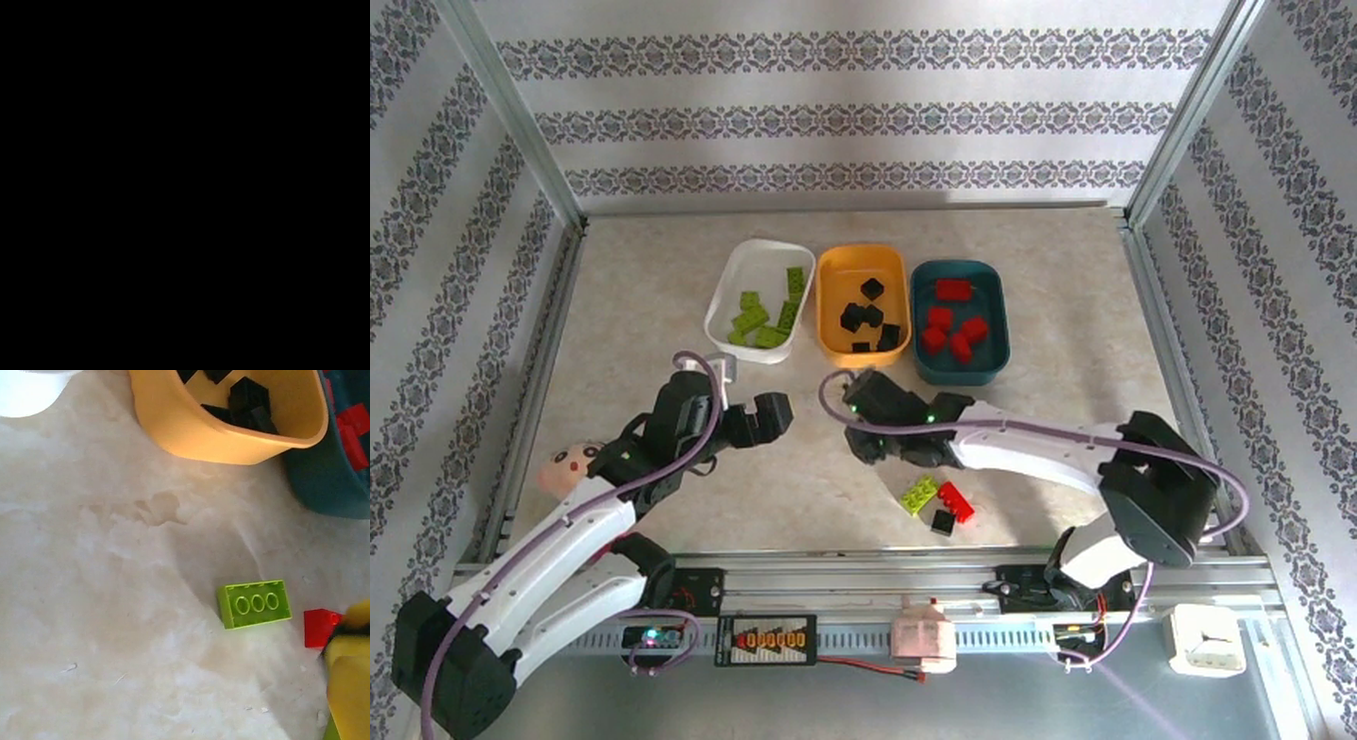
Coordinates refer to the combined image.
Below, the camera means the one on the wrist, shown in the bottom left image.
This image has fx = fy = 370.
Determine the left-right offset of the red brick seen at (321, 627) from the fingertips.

Right 14.8 cm.

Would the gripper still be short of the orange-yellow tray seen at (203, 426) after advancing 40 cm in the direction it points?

Nope.

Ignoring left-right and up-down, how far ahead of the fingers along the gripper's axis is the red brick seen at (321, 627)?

Around 17.4 cm.

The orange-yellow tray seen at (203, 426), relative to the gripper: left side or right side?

Right.

